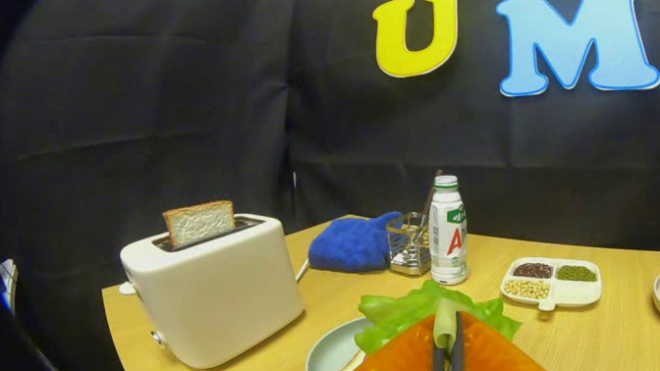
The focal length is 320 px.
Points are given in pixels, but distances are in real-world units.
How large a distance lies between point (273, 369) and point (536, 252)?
0.560 metres

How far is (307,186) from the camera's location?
128.8 cm

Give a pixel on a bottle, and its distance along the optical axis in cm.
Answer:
(448, 229), 48.5 cm

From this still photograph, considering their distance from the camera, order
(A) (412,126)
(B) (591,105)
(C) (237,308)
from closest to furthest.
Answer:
1. (C) (237,308)
2. (B) (591,105)
3. (A) (412,126)

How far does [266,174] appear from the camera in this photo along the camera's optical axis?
51.88 inches

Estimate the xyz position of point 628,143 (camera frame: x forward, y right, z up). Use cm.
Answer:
(41.8, 55.9, 10.2)

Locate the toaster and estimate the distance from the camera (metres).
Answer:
(213,300), 0.343 metres

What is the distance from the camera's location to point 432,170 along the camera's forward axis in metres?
0.819

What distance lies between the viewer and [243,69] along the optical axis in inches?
45.88

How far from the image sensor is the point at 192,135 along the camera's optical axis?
42.69 inches

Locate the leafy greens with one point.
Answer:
[426,312]

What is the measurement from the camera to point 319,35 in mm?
1125

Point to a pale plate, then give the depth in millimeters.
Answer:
[327,354], 341 millimeters

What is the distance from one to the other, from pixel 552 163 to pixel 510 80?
24.0cm

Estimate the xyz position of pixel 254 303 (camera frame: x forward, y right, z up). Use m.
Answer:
(0.389, -0.110, -0.169)

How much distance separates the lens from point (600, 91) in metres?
0.443

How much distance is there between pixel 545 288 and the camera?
1.272 ft

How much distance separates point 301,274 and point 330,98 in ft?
2.377

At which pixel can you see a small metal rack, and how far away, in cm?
(410,243), 58.2 cm

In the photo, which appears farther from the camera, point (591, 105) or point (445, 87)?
point (445, 87)

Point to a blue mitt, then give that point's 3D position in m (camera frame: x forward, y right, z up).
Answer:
(351, 243), at (0.638, 0.039, -0.133)

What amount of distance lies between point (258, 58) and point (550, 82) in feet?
3.491

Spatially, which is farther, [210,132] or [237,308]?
[210,132]
